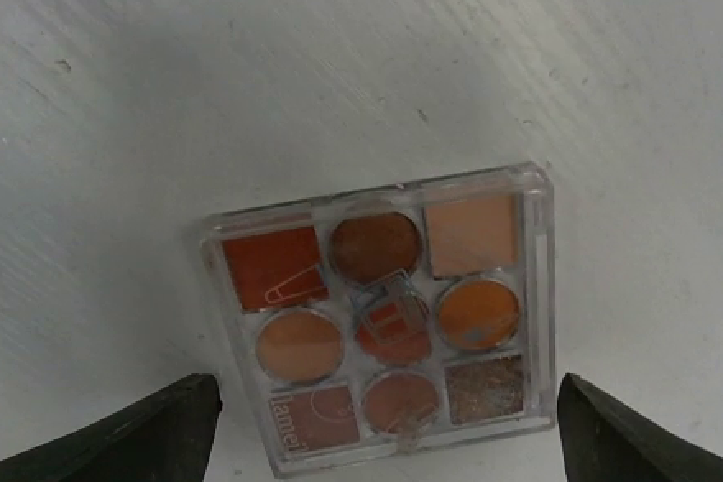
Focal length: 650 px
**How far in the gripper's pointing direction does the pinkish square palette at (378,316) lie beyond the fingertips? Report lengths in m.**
~0.011 m.

